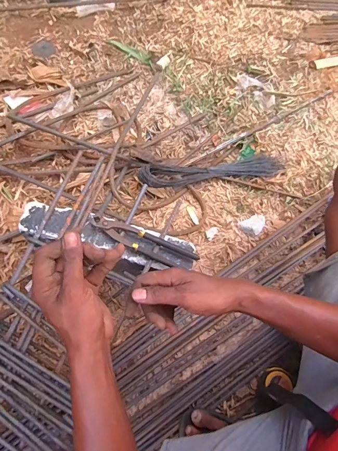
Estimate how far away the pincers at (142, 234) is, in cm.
63.0
